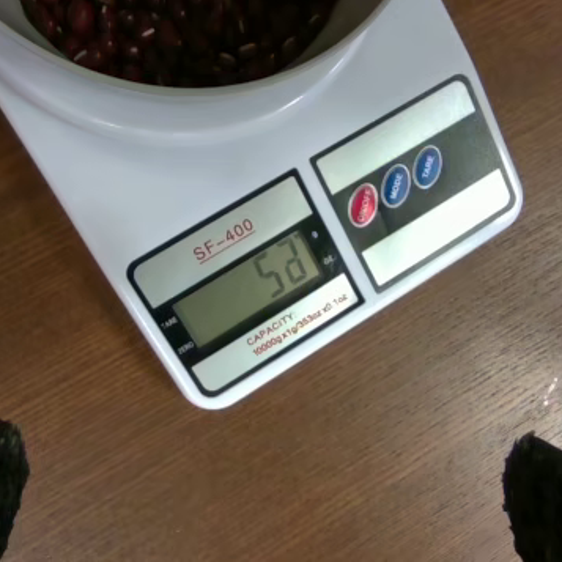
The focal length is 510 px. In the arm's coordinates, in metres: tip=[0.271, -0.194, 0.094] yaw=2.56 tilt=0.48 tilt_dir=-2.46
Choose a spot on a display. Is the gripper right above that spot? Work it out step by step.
Display: at (279, 269)
Spot straight below the gripper: (233, 376)
Gap right in the image ≈ 0.016 m
Gap up in the image ≈ 0.038 m
Image right, in the arm's axes = (cos(yaw), sin(yaw)) = (cos(2.56), sin(2.56)) = (-0.836, 0.549)
Image up, in the arm's axes = (-sin(yaw), cos(yaw)) = (-0.549, -0.836)
Move = gap right × image right + gap up × image up = 0.016 × (-0.836, 0.549) + 0.038 × (-0.549, -0.836) = (-0.034, -0.023) m
New position = tip + move = (0.271, -0.194) + (-0.034, -0.023) = (0.237, -0.217) m
Distance to move = √((-0.034)² + (-0.023)²) = 0.041 m
Lined up (within 0.02 m)? 0.041 ≥ 0.02, so no
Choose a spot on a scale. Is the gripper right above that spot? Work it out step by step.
Scale: at (271, 199)
Spot straight below the gripper: (233, 376)
Gap right in the image ≈ 0.012 m
Gap up in the image ≈ 0.062 m
Image right, in the arm's axes = (cos(yaw), sin(yaw)) = (cos(2.56), sin(2.56)) = (-0.836, 0.549)
Image up, in the arm's axes = (-sin(yaw), cos(yaw)) = (-0.549, -0.836)
Move = gap right × image right + gap up × image up = 0.012 × (-0.836, 0.549) + 0.062 × (-0.549, -0.836) = (-0.044, -0.045) m
New position = tip + move = (0.271, -0.194) + (-0.044, -0.045) = (0.227, -0.239) m
Distance to move = √((-0.044)² + (-0.045)²) = 0.063 m
Lined up (within 0.02 m)? 0.063 ≥ 0.02, so no
